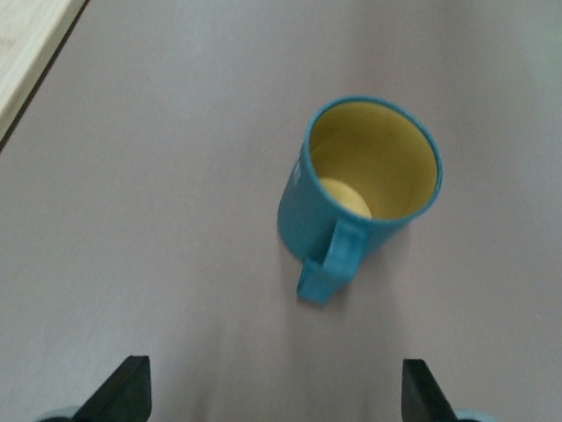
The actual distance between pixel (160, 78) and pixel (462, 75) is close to 0.29 m.
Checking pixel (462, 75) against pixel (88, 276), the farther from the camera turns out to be pixel (462, 75).
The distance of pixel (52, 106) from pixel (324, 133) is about 0.20 m.
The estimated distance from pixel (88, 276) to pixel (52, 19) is 0.20 m.
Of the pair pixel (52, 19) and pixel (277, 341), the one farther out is pixel (52, 19).
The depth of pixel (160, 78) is 0.34 m.
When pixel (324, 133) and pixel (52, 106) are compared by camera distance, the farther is pixel (52, 106).
